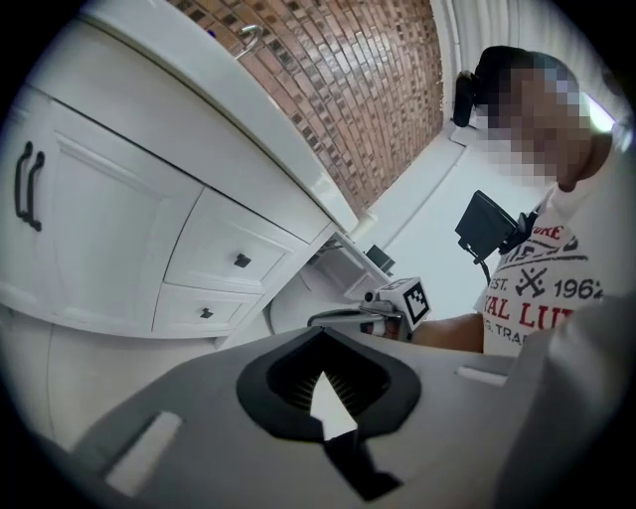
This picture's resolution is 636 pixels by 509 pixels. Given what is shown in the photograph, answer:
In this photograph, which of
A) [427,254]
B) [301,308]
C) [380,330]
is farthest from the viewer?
[427,254]

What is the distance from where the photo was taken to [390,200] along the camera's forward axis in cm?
152.5

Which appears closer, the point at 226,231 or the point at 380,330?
the point at 380,330

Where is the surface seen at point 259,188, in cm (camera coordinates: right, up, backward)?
(-10.6, 11.2, -24.0)

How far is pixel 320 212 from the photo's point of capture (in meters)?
0.367

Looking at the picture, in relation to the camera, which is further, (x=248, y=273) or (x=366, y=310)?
(x=248, y=273)

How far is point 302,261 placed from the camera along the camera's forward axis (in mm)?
455

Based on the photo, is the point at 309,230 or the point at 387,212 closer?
the point at 309,230

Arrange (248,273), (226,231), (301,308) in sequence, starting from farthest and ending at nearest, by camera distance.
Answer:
1. (301,308)
2. (248,273)
3. (226,231)

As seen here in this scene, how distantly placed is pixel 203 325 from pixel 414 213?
182.0 cm

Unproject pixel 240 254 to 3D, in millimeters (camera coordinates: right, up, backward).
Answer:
(-175, -5, -308)

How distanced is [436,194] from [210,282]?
1.986 metres

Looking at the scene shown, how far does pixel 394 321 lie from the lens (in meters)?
0.192

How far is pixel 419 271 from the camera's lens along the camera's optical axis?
1287 millimetres

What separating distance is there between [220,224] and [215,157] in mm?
114

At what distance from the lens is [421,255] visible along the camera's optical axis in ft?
4.291

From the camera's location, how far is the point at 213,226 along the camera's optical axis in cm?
23.1

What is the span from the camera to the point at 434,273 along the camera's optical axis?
122.2 centimetres

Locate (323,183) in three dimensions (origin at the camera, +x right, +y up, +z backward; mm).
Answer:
(6, 132, -270)

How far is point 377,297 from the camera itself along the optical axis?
239 millimetres

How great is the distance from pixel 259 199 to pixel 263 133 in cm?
11.6

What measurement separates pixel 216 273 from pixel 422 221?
1719 mm

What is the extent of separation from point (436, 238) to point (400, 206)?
1.642 feet
